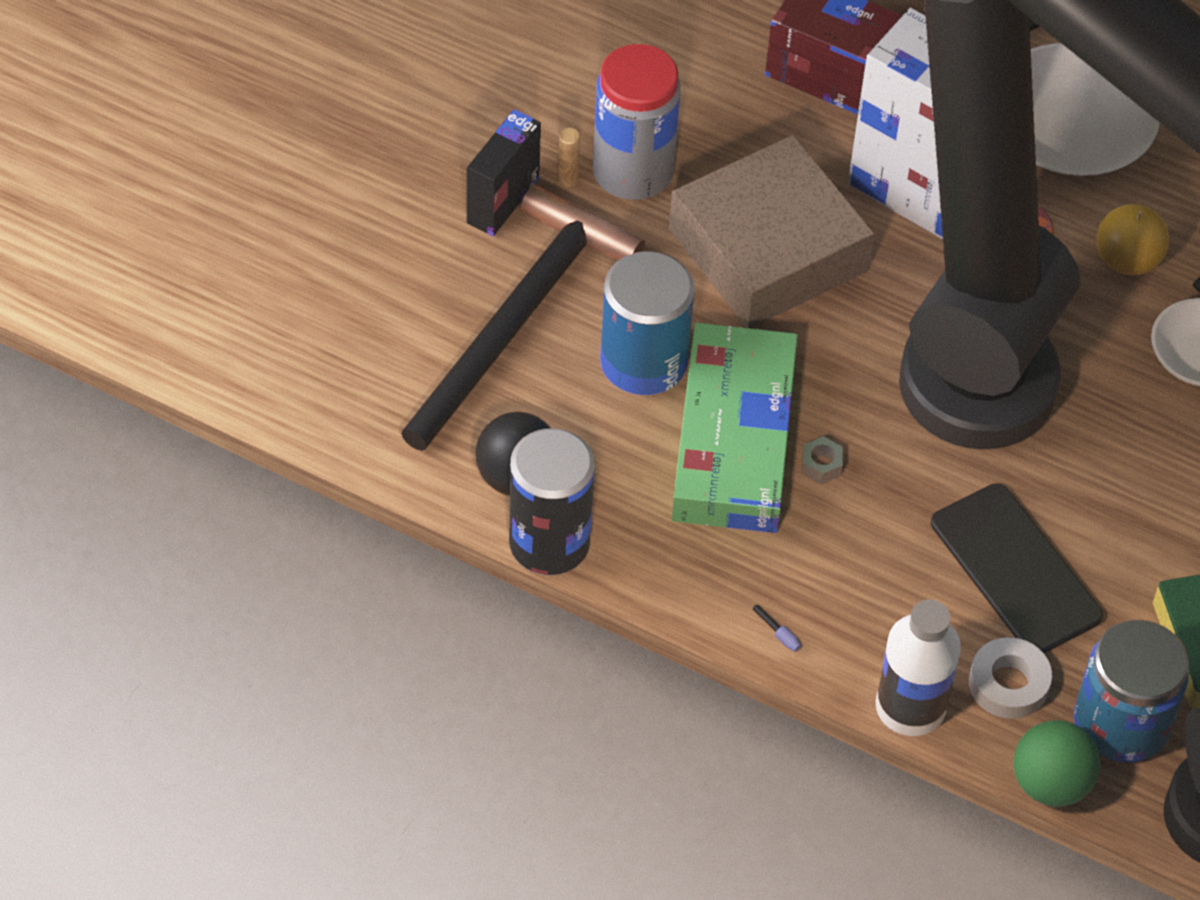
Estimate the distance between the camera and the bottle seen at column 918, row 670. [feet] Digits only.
8.5
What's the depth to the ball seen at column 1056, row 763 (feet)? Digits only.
8.5
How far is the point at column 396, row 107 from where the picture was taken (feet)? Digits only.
9.9
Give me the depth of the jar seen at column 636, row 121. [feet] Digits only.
9.4
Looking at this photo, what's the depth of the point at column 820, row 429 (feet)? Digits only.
9.3
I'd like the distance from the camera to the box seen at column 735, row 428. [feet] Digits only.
9.1
